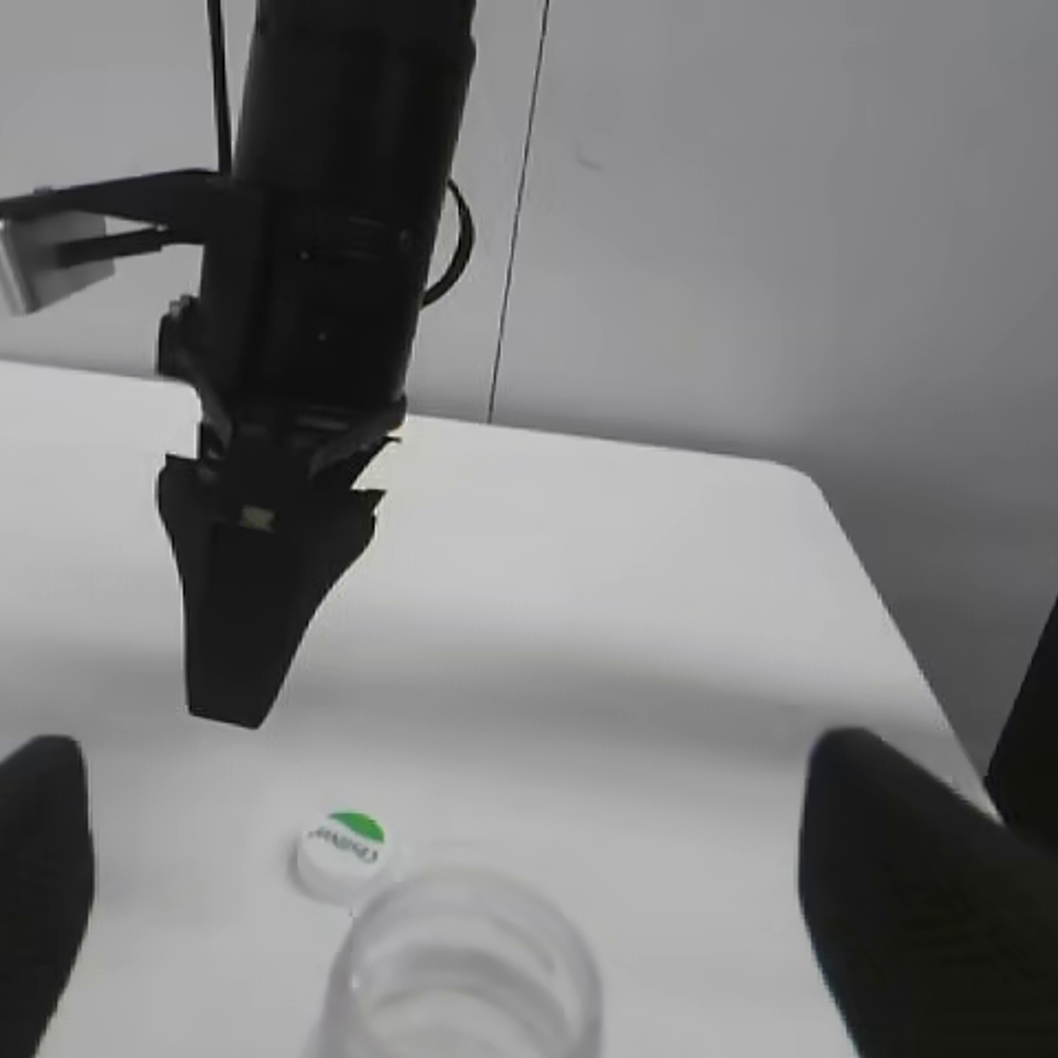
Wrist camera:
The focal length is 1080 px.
- Does the width of the white cap at x=347, y=849 exceed 3 inches?
a) No b) Yes
- a
- In camera-relative terms, what left/right, up/down and forward/back movement carries the bottle at x=459, y=964 to the position of the white cap at x=347, y=849?
a) right 1.4 inches, then up 0.9 inches, then forward 1.5 inches b) left 1.4 inches, then up 0.9 inches, then forward 1.5 inches c) left 1.4 inches, then down 0.9 inches, then forward 1.5 inches d) right 1.4 inches, then down 0.9 inches, then forward 1.5 inches
- b
